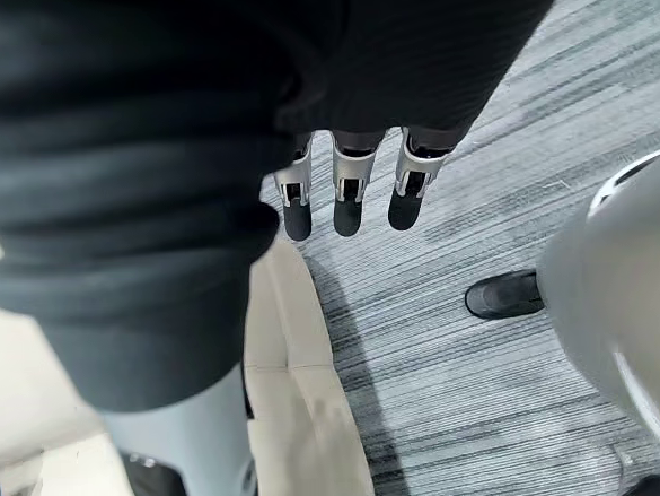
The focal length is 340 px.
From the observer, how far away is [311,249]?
67.5cm

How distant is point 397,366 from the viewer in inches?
22.84

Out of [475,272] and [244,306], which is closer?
[244,306]

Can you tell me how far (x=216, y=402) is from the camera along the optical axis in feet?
0.20

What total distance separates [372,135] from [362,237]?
1.699 ft

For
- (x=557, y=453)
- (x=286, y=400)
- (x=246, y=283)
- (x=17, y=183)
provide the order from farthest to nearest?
(x=557, y=453)
(x=286, y=400)
(x=246, y=283)
(x=17, y=183)

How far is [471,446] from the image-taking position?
0.53 metres

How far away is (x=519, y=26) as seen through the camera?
6.4cm

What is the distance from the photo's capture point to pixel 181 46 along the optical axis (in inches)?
1.61

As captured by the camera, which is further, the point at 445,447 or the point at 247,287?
the point at 445,447

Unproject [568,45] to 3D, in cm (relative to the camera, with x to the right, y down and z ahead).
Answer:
(40.5, -34.4, 59.8)

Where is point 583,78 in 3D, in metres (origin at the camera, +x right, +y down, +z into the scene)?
(0.418, -0.279, 0.579)

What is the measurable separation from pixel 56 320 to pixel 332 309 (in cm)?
60.2

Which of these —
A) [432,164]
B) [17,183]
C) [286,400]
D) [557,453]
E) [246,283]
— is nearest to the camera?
[17,183]

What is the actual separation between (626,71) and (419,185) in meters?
0.65

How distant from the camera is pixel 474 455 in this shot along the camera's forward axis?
0.52 m

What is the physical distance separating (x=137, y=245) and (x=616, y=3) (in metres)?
0.84

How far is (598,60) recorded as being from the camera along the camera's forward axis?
1.893ft

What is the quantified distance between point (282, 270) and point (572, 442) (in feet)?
1.57

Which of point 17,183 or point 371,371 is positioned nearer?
point 17,183

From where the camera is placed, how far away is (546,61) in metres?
0.61

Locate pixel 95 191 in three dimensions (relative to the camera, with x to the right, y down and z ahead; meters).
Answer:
(-0.030, -0.007, 0.042)

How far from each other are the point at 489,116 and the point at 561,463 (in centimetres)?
55.8
